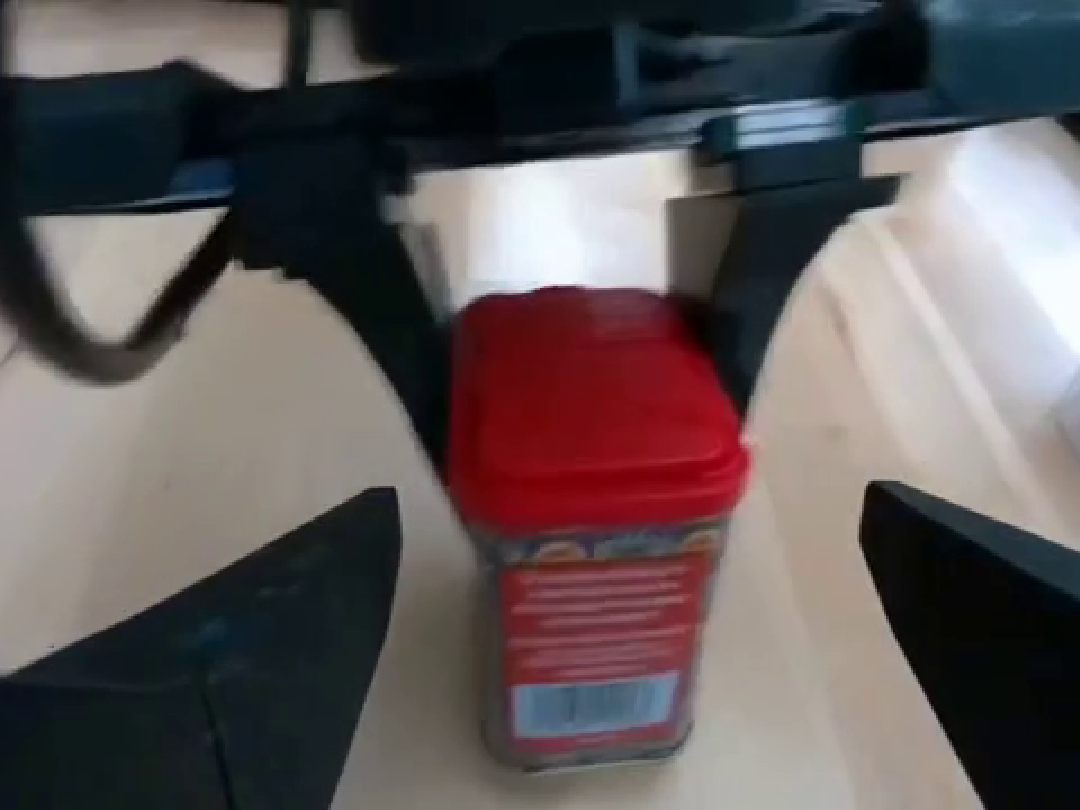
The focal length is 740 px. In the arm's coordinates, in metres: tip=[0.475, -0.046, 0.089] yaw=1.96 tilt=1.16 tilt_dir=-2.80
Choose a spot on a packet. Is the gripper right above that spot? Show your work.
Packet: at (592, 529)
Going straight down, the gripper lands at: (610, 593)
Offset right in the image ≈ -0.005 m
Offset up in the image ≈ 0.004 m
Image right, in the arm's axes = (cos(yaw), sin(yaw)) = (cos(1.96), sin(1.96)) = (-0.379, 0.925)
Image up, in the arm's axes = (-sin(yaw), cos(yaw)) = (-0.925, -0.379)
Move = offset right × image right + offset up × image up = -0.005 × (-0.379, 0.925) + 0.004 × (-0.925, -0.379) = (-0.002, -0.006) m
Goal = tip + move = (0.475, -0.046) + (-0.002, -0.006) = (0.473, -0.052) m
Distance to move = √((-0.002)² + (-0.006)²) = 0.006 m
Lined up (within 0.02 m)? 0.006 < 0.02, so yes
